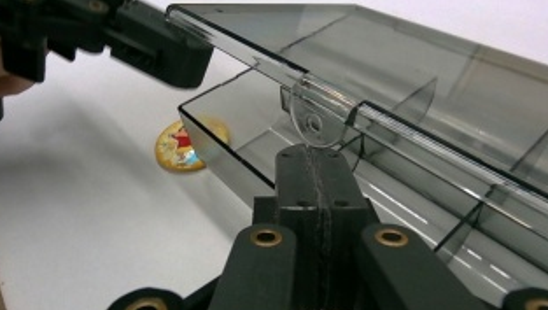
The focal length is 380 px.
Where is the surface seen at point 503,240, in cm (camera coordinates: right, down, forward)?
(9.0, 3.4, 14.8)

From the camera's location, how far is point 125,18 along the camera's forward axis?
152 millimetres

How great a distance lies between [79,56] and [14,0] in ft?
0.703

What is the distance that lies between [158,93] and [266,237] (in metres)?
0.227

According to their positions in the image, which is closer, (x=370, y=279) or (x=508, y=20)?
(x=370, y=279)

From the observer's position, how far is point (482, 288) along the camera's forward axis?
0.465ft

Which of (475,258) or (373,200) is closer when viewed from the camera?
(475,258)

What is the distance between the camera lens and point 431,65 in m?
0.200

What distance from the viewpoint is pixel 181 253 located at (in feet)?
0.570

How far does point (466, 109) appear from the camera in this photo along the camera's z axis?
19.9 centimetres

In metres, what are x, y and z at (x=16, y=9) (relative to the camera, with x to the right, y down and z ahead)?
(-0.093, -0.053, 0.136)

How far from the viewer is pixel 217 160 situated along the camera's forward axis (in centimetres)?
17.4

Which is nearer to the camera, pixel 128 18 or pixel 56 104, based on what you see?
pixel 128 18

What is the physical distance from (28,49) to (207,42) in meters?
0.075

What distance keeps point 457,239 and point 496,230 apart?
16 mm

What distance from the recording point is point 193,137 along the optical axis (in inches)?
7.21

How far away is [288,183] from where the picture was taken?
3.38 inches
